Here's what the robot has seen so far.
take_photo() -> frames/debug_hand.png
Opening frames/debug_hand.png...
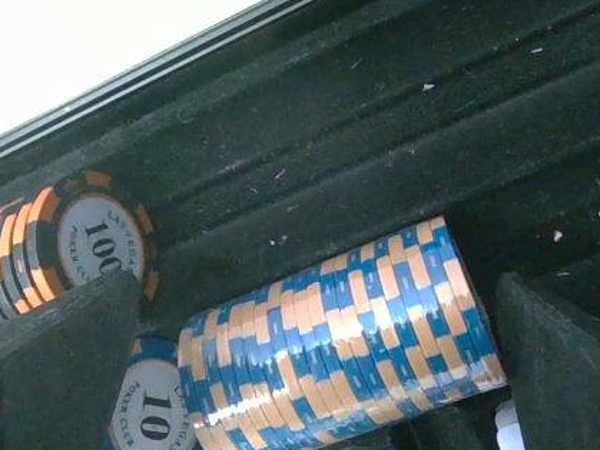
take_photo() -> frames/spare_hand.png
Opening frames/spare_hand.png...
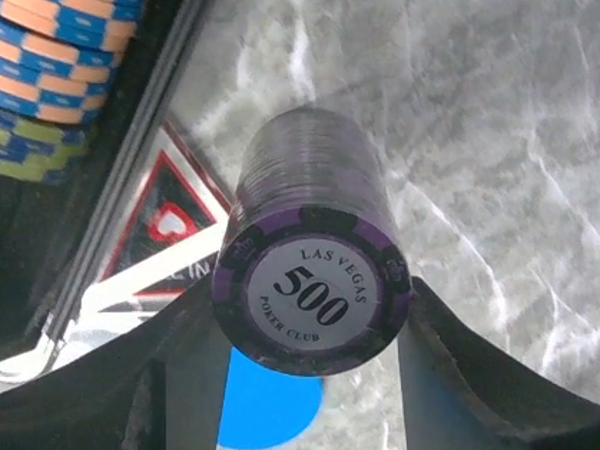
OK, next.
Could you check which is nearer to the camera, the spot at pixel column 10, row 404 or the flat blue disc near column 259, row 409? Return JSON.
{"result": "spot at pixel column 10, row 404"}
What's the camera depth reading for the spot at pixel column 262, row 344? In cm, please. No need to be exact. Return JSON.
{"result_cm": 13}
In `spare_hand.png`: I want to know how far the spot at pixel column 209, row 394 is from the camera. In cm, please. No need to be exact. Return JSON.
{"result_cm": 12}
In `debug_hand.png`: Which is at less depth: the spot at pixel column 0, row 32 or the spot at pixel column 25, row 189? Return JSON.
{"result": "spot at pixel column 25, row 189"}
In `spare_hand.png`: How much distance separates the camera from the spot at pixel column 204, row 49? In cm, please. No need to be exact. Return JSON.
{"result_cm": 17}
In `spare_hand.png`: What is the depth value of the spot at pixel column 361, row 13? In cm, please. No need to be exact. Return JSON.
{"result_cm": 17}
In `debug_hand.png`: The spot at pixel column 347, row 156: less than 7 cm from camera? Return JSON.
{"result": false}
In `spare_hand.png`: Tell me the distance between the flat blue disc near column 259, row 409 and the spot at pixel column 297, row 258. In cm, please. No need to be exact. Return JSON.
{"result_cm": 12}
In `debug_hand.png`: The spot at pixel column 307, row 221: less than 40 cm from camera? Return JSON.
{"result": true}
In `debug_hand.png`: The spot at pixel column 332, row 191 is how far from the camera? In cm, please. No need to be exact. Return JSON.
{"result_cm": 16}
